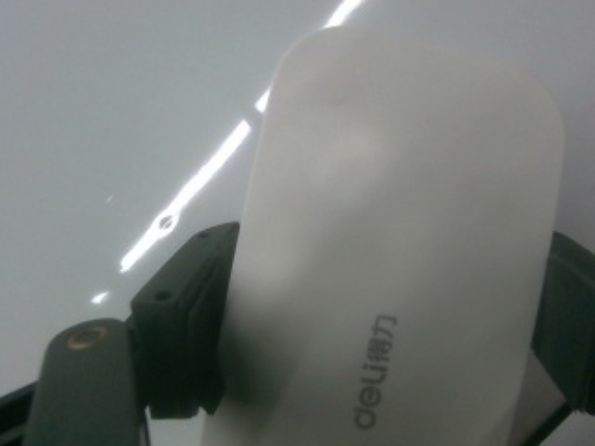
the point at (495, 201) depth (millimetres) = 73
depth order the point at (577, 168) vs the point at (471, 192) - farther = point at (577, 168)
the point at (517, 220) vs the point at (508, 47) farther = point at (508, 47)
distance from camera to the point at (441, 365) (millimetres) = 72
depth to the point at (283, 303) (millimetres) = 76
